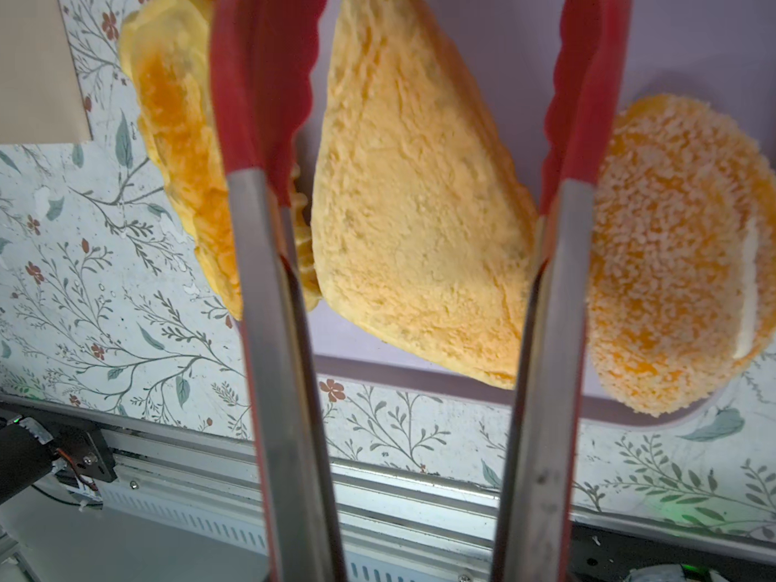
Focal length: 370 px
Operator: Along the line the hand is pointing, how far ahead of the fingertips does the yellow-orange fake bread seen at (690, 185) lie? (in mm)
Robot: Roughly 52 millimetres ahead of the tips.
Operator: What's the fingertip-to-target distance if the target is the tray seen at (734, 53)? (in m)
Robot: Something like 0.180 metres.
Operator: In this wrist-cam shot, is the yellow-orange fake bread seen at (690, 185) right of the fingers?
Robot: Yep.
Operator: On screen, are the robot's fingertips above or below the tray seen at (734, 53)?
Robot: In the image, the robot's fingertips are below the tray seen at (734, 53).
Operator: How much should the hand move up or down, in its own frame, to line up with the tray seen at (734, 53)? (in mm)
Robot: You'd move 108 millimetres up.
